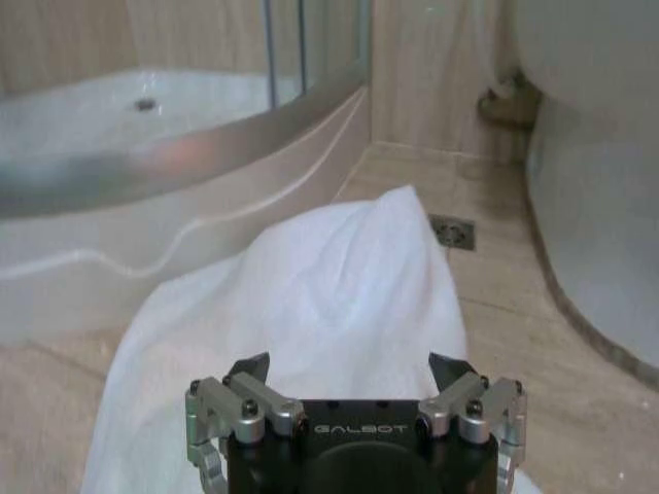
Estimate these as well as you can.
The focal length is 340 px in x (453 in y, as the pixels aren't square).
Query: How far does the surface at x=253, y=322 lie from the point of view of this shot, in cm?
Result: 38.4 cm
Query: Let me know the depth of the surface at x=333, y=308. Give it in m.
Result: 0.375 m
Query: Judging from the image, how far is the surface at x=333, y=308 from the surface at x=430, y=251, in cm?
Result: 12.2 cm
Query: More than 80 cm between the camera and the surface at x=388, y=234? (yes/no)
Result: no
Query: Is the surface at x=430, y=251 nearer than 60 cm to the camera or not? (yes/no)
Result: yes
